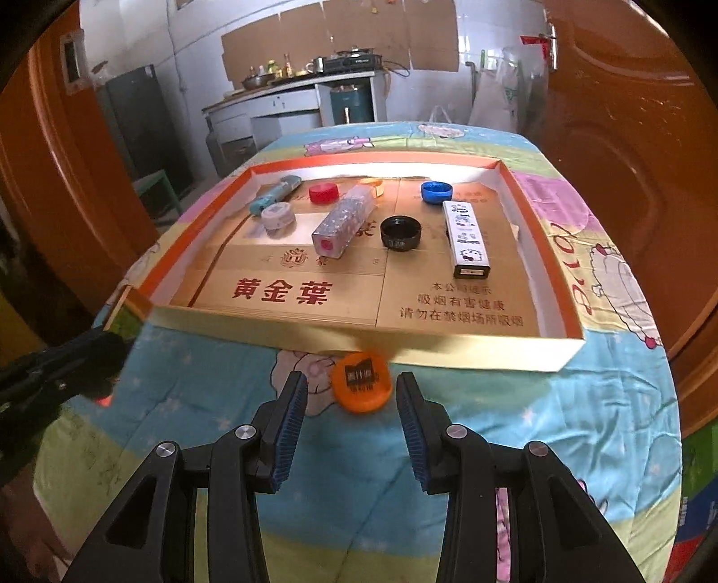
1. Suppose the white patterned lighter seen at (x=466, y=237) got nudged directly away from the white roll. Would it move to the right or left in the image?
right
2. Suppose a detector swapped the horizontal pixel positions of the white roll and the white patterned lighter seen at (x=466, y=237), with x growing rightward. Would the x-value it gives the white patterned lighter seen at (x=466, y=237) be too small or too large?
too small
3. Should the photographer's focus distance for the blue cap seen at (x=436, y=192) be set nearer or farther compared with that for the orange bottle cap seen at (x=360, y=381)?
farther
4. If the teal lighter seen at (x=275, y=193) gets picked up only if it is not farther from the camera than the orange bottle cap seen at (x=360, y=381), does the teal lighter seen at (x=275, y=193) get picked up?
no
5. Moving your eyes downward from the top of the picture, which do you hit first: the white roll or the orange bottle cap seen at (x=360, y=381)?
the white roll
